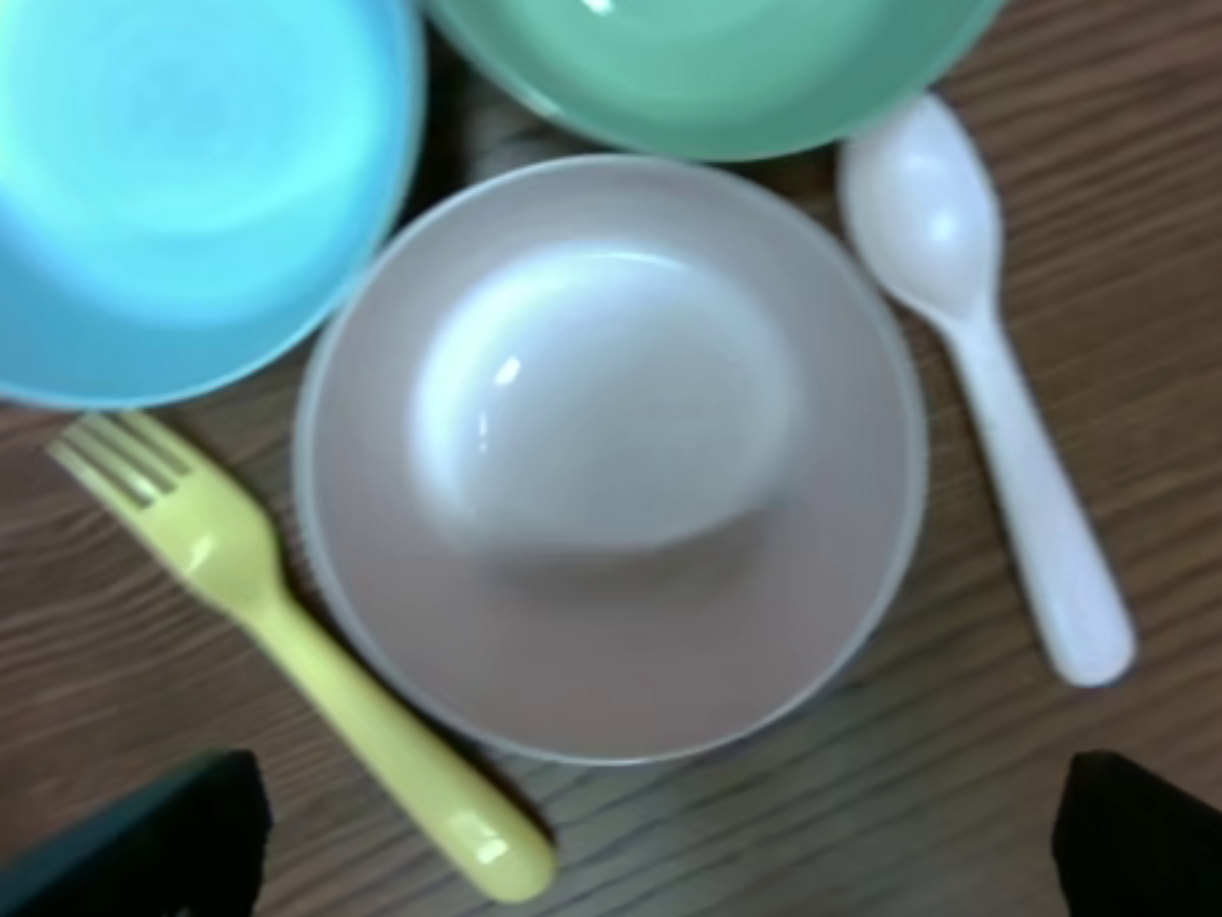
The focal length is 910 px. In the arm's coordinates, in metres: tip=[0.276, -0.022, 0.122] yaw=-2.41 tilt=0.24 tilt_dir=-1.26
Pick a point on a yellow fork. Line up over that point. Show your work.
Yellow fork: pixel (155, 479)
Spot straight below the gripper: (596, 502)
Gap right in the picture: about -0.103 m
Gap up in the picture: about 0.008 m
Picture right, in the arm's axes = (cos(yaw), sin(yaw)) = (cos(-2.41), sin(-2.41)) = (-0.744, -0.668)
Picture up, in the arm's axes = (-sin(yaw), cos(yaw)) = (0.668, -0.744)
Move = gap right * picture right + gap up * picture up = -0.103 * (-0.744, -0.668) + 0.008 * (0.668, -0.744) = (0.082, 0.063) m
Target = tip + move = (0.276, -0.022) + (0.082, 0.063) = (0.358, 0.041) m
Distance to move = sqrt(0.082^2 + 0.063^2) = 0.103 m
Lined up to begin with (within 0.02 m)? 0.103 >= 0.02, so no
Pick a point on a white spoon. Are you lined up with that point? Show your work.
White spoon: pixel (918, 197)
Spot straight below the gripper: (596, 502)
Gap right in the picture: about 0.073 m
Gap up in the picture: about 0.072 m
Picture right, in the arm's axes = (cos(yaw), sin(yaw)) = (cos(-2.41), sin(-2.41)) = (-0.744, -0.668)
Picture up, in the arm's axes = (-sin(yaw), cos(yaw)) = (0.668, -0.744)
Move = gap right * picture right + gap up * picture up = 0.073 * (-0.744, -0.668) + 0.072 * (0.668, -0.744) = (-0.006, -0.102) m
Target = tip + move = (0.276, -0.022) + (-0.006, -0.102) = (0.270, -0.124) m
Distance to move = sqrt((-0.006)^2 + (-0.102)^2) = 0.102 m
Lined up (within 0.02 m)? 0.102 >= 0.02, so no
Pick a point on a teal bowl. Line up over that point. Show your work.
Teal bowl: pixel (85, 155)
Spot straight below the gripper: (596, 502)
Gap right in the picture: about -0.111 m
Gap up in the picture: about 0.080 m
Picture right, in the arm's axes = (cos(yaw), sin(yaw)) = (cos(-2.41), sin(-2.41)) = (-0.744, -0.668)
Picture up, in the arm's axes = (-sin(yaw), cos(yaw)) = (0.668, -0.744)
Move = gap right * picture right + gap up * picture up = -0.111 * (-0.744, -0.668) + 0.080 * (0.668, -0.744) = (0.136, 0.015) m
Target = tip + move = (0.276, -0.022) + (0.136, 0.015) = (0.412, -0.007) m
Distance to move = sqrt(0.136^2 + 0.015^2) = 0.137 m
Lined up to begin with (within 0.02 m)? 0.137 >= 0.02, so no
